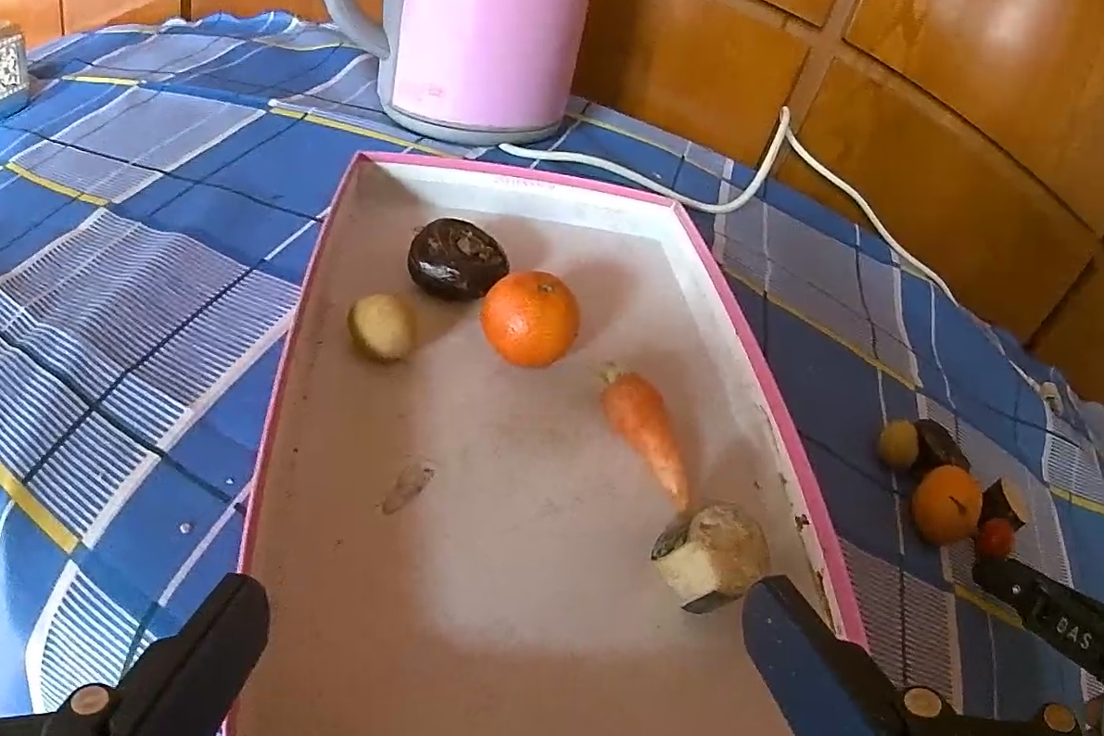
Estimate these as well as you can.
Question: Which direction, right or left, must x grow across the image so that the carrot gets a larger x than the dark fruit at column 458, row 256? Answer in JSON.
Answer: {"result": "right"}

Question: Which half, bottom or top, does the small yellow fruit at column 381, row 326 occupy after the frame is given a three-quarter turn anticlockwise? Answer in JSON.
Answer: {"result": "top"}

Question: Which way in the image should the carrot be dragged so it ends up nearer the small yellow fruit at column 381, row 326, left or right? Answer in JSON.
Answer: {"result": "left"}

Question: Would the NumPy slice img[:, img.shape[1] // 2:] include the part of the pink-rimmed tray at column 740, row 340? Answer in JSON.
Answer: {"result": "yes"}

